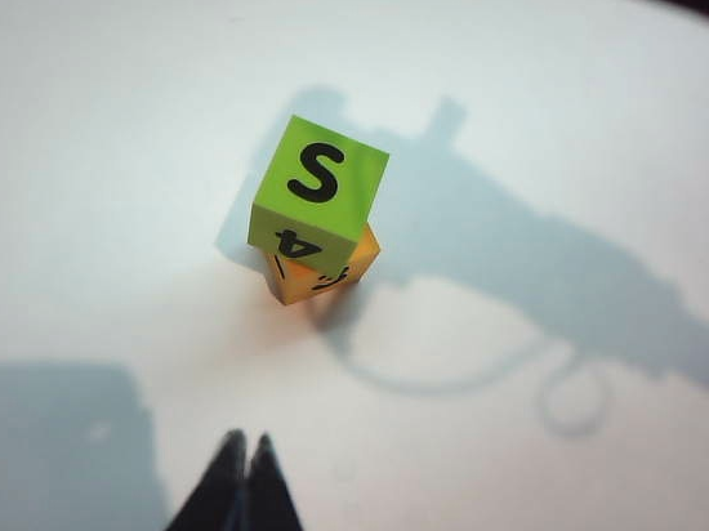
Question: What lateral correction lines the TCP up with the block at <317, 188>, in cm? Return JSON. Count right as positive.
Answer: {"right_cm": 1.2}

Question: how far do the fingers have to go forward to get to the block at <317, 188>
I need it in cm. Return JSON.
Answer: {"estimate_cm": 17.8}

